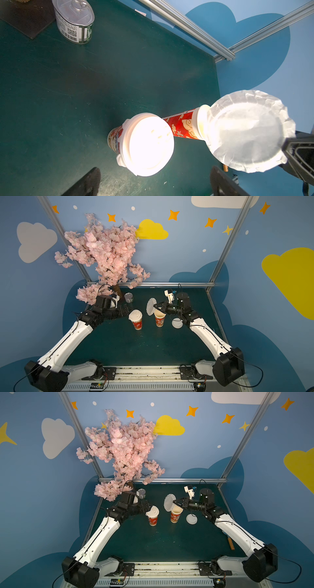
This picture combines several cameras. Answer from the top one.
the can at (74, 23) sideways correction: Left by 16.8 cm
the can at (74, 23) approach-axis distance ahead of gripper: 21.6 cm
